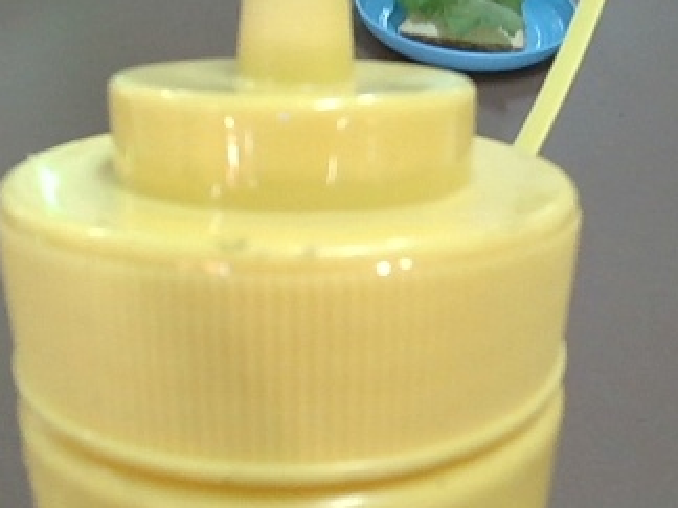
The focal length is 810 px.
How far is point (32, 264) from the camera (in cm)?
7.1
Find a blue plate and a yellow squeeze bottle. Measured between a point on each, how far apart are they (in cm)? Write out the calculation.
Blue plate: pixel (547, 11), depth ~ 74.1 cm
Yellow squeeze bottle: pixel (287, 291), depth ~ 6.7 cm
Gap across the image ~ 32.5 cm
Depth gap = 74.1 - 6.7 = 67.4 cm
Total distance = sqrt(gap across the image**2 + depth gap**2) = sqrt(32.5**2 + 67.4**2) = 74.8 cm
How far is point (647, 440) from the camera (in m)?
0.413
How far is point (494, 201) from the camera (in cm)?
8.0
